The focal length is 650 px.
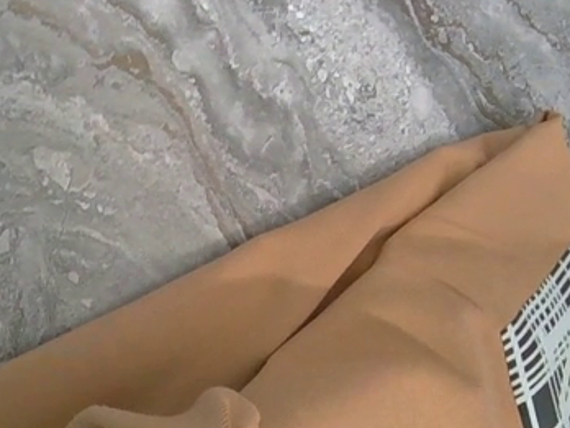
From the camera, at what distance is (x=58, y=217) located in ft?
0.468

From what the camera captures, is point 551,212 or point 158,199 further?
point 551,212

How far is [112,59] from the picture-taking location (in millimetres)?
155

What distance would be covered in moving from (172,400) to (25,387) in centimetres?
3.6

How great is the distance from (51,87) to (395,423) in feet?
0.386

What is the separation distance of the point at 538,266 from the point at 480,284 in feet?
0.117

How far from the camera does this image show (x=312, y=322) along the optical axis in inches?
7.09

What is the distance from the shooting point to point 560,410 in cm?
22.5

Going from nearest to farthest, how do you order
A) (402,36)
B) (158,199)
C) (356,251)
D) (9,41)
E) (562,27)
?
(9,41), (158,199), (356,251), (402,36), (562,27)

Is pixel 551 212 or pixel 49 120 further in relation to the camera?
pixel 551 212

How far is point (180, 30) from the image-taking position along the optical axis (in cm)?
16.9

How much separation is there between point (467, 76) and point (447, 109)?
1.8 centimetres

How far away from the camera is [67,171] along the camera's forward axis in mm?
145

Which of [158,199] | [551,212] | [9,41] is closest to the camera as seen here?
[9,41]

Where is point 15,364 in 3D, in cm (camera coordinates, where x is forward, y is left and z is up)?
(12.9, 5.7, -3.2)

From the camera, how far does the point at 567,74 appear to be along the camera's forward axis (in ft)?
0.990

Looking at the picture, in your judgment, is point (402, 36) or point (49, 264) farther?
point (402, 36)

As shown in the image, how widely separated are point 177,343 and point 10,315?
0.040 metres

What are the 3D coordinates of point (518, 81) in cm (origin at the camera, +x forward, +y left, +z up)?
(27.5, -9.3, 5.3)

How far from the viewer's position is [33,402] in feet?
0.422

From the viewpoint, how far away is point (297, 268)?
0.181 metres

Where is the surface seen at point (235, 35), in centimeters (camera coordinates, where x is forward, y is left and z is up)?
(18.0, 1.4, 4.9)

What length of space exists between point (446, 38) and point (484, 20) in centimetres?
2.7
